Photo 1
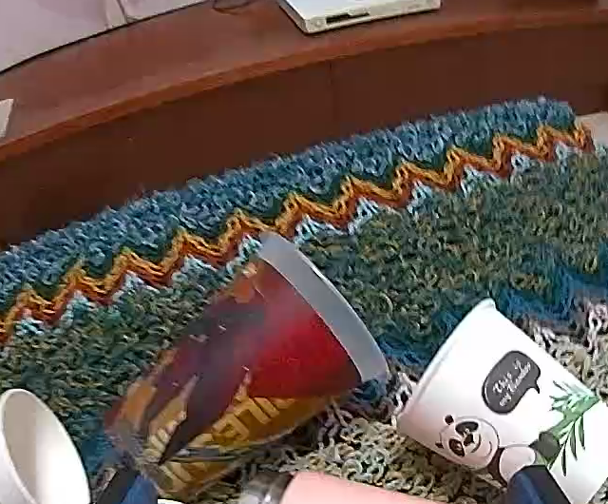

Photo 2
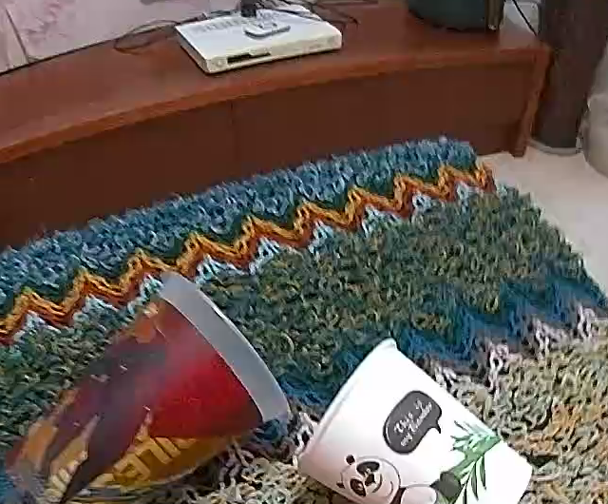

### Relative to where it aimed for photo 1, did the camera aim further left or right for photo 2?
right

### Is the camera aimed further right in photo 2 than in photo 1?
yes

